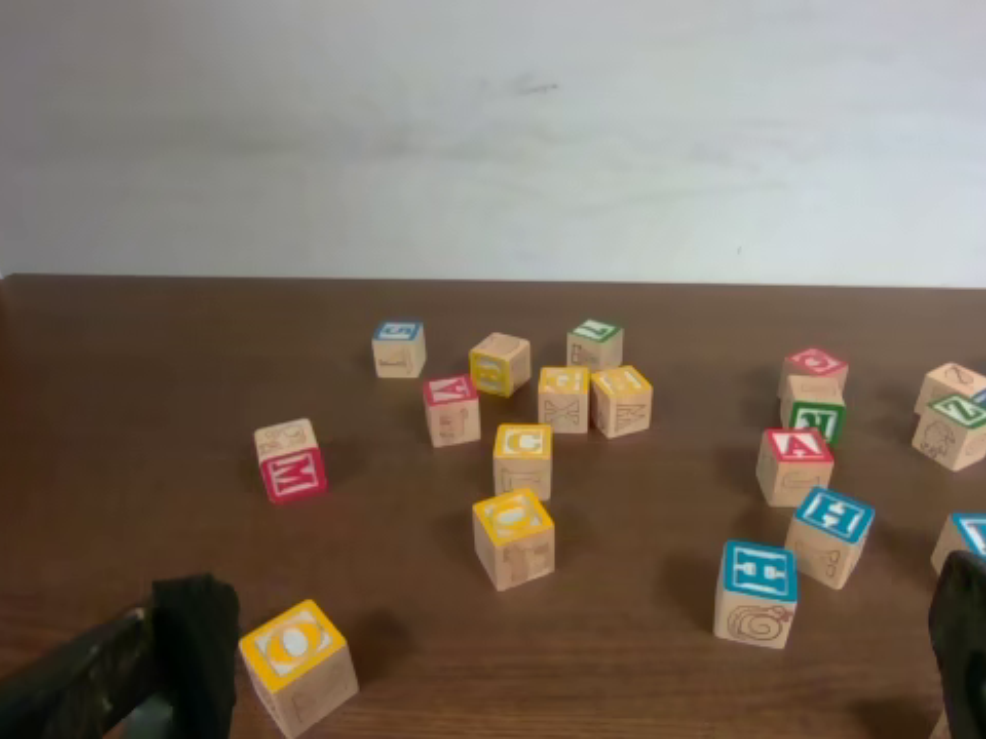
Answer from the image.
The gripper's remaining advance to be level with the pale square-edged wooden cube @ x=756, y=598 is 132 mm.
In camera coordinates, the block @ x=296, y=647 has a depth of 248 mm.
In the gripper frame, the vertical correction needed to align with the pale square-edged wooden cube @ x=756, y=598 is 130 mm down.
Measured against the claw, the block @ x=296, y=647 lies left.
